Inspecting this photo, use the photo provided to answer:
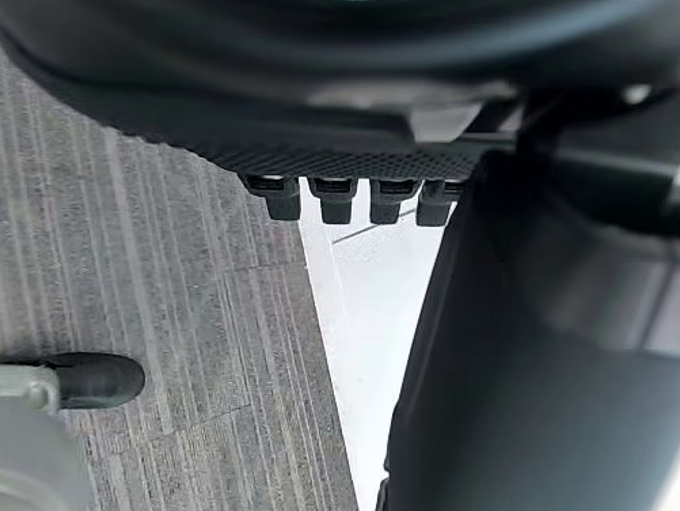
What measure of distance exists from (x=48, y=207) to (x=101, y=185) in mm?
70

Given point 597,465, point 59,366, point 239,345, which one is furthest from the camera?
point 239,345

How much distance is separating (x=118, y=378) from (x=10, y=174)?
0.299 metres

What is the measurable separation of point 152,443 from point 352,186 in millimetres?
616

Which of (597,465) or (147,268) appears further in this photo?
(147,268)

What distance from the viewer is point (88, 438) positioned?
55.2cm

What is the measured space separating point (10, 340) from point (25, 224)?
0.484 ft

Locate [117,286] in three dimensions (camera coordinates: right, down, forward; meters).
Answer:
(-0.315, 0.043, 0.591)

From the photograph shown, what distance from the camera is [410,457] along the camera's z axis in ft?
0.213

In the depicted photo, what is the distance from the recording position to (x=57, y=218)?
1.849 ft

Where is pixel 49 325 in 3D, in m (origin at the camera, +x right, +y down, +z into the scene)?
(-0.380, 0.092, 0.547)

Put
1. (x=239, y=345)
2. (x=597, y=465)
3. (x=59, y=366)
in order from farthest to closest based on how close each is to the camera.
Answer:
(x=239, y=345) > (x=59, y=366) > (x=597, y=465)

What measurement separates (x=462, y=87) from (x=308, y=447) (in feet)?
2.504

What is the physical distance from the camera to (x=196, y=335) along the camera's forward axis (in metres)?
0.640

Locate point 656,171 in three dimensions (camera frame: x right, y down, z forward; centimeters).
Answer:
(3.5, -0.9, 4.4)

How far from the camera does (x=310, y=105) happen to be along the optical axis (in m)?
0.054

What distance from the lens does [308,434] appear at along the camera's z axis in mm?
722

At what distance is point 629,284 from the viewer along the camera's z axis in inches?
1.67

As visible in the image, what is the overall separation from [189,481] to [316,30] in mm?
703

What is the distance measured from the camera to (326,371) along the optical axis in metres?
0.759

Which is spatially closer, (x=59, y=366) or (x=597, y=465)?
(x=597, y=465)

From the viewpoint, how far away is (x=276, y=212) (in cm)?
13.8
